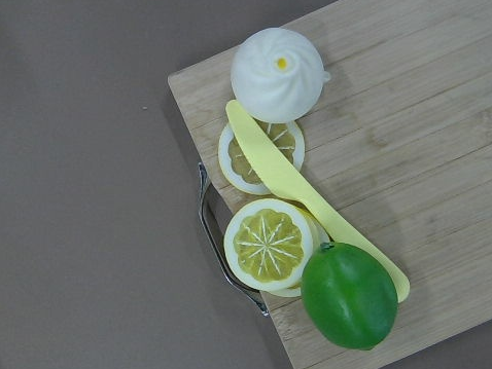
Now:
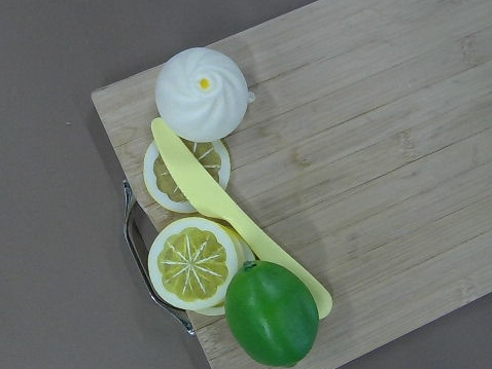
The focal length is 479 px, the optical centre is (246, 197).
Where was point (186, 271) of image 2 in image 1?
[262, 252]
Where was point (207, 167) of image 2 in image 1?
[281, 148]
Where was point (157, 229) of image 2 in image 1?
[232, 211]
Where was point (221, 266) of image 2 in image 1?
[296, 248]
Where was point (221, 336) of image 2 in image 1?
[296, 318]
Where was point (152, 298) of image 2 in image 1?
[227, 280]
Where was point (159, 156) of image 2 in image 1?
[233, 138]
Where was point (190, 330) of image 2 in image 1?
[264, 311]
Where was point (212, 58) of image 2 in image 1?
[289, 37]
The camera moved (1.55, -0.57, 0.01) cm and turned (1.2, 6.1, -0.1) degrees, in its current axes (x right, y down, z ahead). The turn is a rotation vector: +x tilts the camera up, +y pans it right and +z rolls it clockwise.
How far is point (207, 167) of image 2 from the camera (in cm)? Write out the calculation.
Match in image 1: (281, 148)
Lens distortion: small
Corrected for the turn = (281, 148) rotated by (-1.2, -6.1, 0.1) degrees = (230, 158)
Disparity in x = 230 − 207 = 23 px
Pixels from centre = 230 − 246 = -16 px
Depth = (focal length × move right − pixels from centre × move ahead) ÷ disparity = (479 × 1.55 − (-16) × 0.01) ÷ 23 = (742.45 − (-0.16)) ÷ 23 = 742.61 ÷ 23 = 32.3 cm
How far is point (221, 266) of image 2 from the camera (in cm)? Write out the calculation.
Match in image 1: (296, 248)
Lens distortion: small
Corrected for the turn = (296, 248) rotated by (-1.2, -6.1, 0.1) degrees = (245, 258)
Disparity in x = 245 − 221 = 24 px
Pixels from centre = 245 − 246 = -1 px
Depth = (focal length × move right − pixels from centre × move ahead) ÷ disparity = (479 × 1.55 − (-1) × 0.01) ÷ 24 = (742.45 − (-0.01)) ÷ 24 = 742.46 ÷ 24 = 30.9 cm
